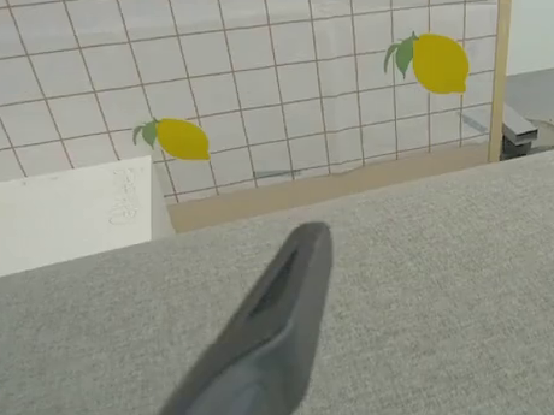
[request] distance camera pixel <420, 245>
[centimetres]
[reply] Maybe 22.4cm.
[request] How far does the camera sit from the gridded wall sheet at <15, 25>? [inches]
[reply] The depth is 26.1in.
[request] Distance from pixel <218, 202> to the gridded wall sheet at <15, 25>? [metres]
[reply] ~0.300m
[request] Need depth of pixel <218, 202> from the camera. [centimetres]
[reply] Roughly 81.9cm from the viewpoint.
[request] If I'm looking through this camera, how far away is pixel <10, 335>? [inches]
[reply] It's about 8.9in away.
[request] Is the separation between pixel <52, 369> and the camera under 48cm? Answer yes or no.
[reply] Yes
